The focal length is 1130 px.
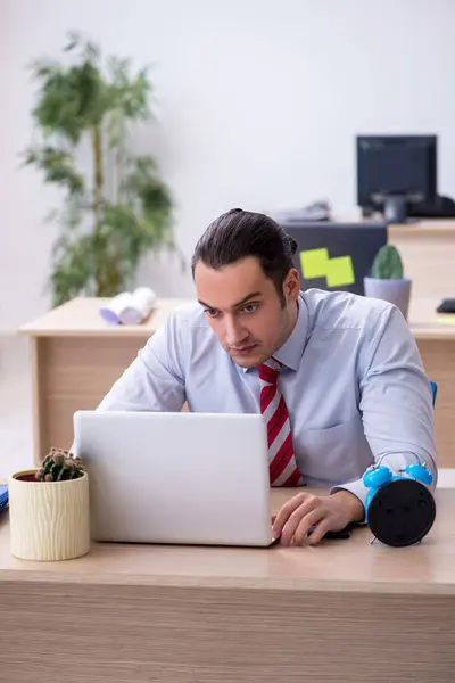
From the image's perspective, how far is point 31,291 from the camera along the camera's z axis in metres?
8.14

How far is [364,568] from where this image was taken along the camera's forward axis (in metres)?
1.55

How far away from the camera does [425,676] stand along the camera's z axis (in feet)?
4.91

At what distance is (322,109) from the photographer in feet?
25.3

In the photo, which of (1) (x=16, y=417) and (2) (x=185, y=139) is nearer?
(1) (x=16, y=417)

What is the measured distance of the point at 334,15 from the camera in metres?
7.56

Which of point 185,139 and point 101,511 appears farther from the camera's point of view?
point 185,139

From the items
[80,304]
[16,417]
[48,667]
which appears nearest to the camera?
[48,667]

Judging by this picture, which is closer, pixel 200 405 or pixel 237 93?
pixel 200 405

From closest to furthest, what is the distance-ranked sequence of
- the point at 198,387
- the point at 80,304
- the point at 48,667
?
the point at 48,667, the point at 198,387, the point at 80,304

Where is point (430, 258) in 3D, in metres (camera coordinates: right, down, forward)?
(1.10, -0.45, 6.14)

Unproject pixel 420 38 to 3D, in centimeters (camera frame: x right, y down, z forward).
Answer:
(129, -202, 755)

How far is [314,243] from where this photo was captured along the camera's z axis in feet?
12.3

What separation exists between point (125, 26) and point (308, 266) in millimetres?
4603

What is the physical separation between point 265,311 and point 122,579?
0.54 m

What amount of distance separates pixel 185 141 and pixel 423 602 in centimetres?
658

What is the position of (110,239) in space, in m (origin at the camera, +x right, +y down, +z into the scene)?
(-0.78, -0.68, 7.54)

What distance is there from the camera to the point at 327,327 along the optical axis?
2076mm

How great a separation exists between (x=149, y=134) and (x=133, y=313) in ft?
14.0

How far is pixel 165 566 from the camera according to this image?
157cm

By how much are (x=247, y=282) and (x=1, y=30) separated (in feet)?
21.4

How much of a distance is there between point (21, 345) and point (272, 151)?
87.5 inches

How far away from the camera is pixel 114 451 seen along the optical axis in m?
1.63
